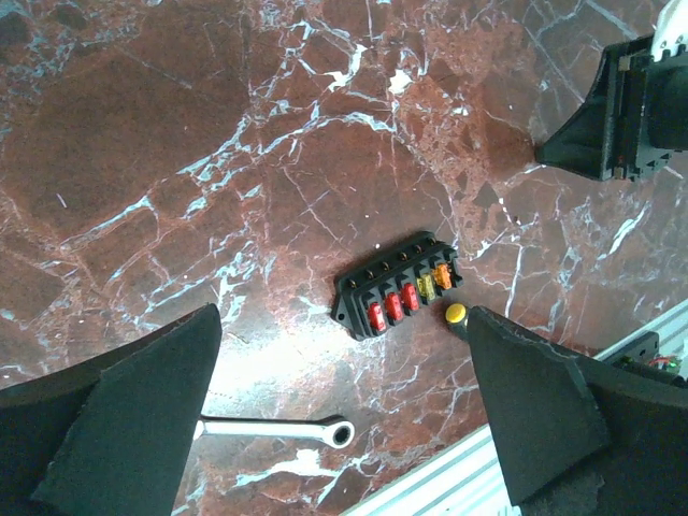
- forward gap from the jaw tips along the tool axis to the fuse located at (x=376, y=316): 2.7in.
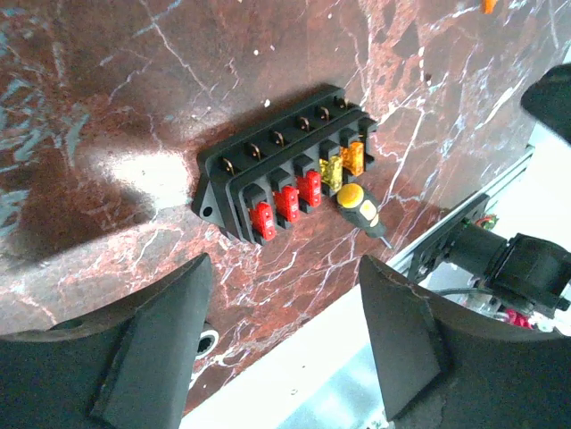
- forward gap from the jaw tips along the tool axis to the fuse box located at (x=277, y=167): 1.4in.
